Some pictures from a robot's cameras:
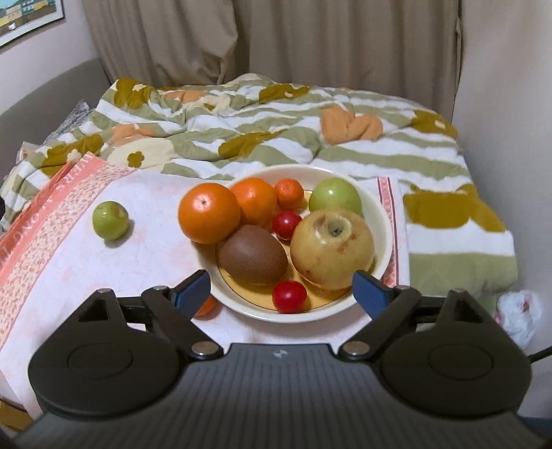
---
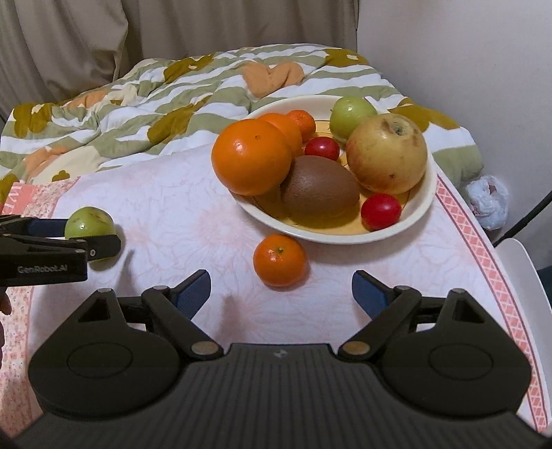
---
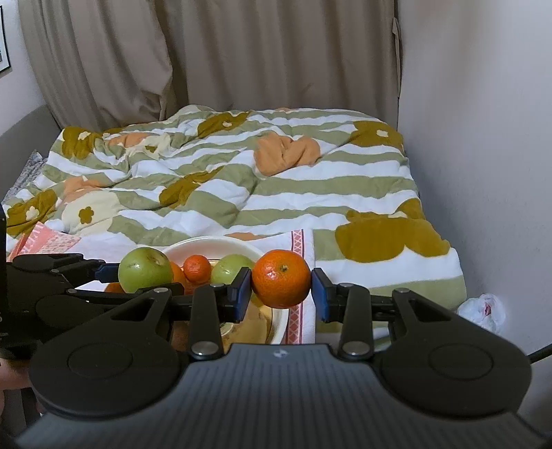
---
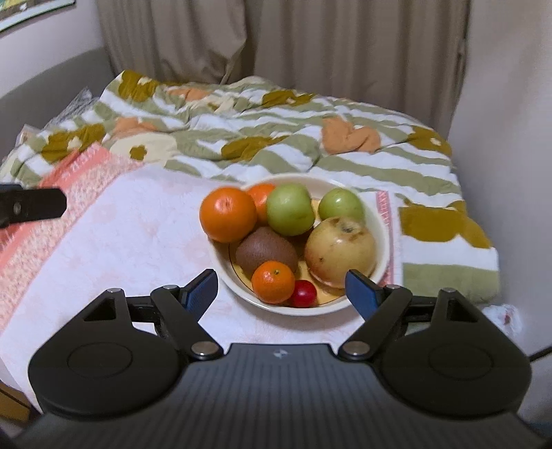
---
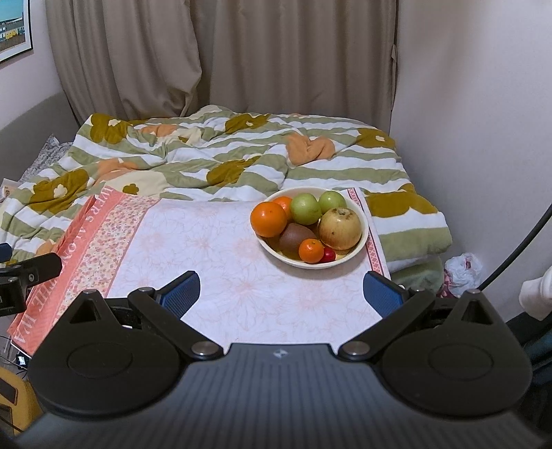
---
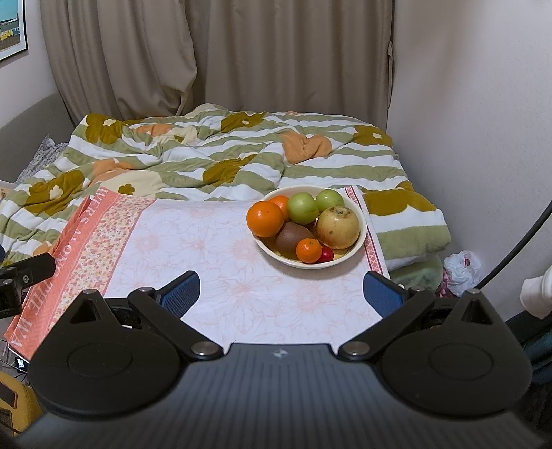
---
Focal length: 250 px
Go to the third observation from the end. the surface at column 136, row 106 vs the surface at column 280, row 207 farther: The surface at column 136, row 106
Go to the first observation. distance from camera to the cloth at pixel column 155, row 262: 27.0 cm
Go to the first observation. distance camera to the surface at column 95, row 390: 3.3 cm
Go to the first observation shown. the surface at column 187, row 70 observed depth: 122.4 cm
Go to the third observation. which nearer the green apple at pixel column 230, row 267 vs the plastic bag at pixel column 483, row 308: The green apple
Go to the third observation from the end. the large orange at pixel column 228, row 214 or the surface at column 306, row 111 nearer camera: The large orange at pixel column 228, row 214
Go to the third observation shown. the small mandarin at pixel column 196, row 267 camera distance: 29.2 cm
